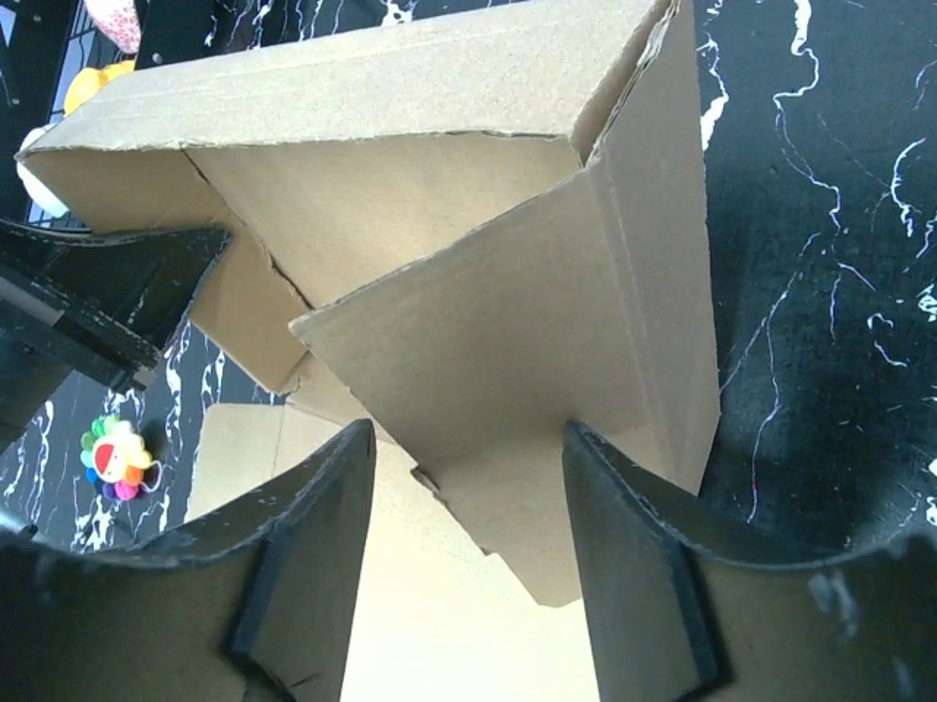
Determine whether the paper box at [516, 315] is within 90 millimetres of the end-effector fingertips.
yes
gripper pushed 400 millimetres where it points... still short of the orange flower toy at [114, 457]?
no
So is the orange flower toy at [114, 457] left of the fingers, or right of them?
left
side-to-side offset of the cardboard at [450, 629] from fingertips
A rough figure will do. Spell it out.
left by eleven millimetres
